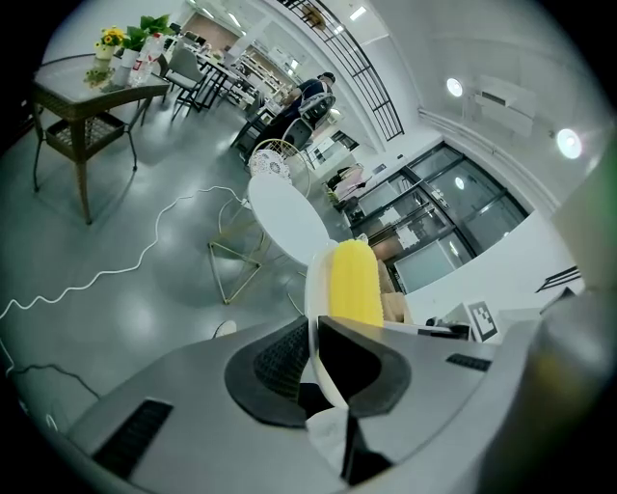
farther one between the yellow cob seen at (352, 286) and point (201, 262): point (201, 262)
camera range to point (383, 225): 399 cm
3D distance between the yellow cob seen at (352, 286) and point (247, 295): 97 cm
point (190, 317) ↔ point (201, 262) distance: 33 cm
depth to point (191, 290): 66 cm
depth of point (190, 317): 58 cm
point (247, 295) distance from lens: 93 cm
